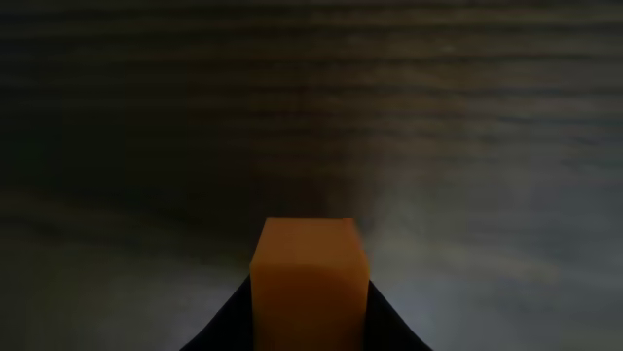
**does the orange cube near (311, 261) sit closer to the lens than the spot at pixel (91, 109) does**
yes

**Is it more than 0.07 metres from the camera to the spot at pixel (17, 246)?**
yes

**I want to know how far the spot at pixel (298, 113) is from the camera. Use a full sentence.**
In this image, the depth of the spot at pixel (298, 113) is roughly 0.104 metres.

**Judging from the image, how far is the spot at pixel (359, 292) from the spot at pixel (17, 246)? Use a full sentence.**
Taking depth into account, the spot at pixel (359, 292) and the spot at pixel (17, 246) are 0.127 metres apart.

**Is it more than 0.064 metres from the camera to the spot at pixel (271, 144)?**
yes

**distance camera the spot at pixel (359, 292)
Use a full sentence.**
Relative to the camera, the spot at pixel (359, 292) sits at a depth of 0.072 metres.

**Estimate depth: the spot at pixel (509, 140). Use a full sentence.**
The camera is separated from the spot at pixel (509, 140) by 0.111 metres.

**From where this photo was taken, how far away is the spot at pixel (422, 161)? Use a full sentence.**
From where the picture was taken, the spot at pixel (422, 161) is about 0.112 metres away.

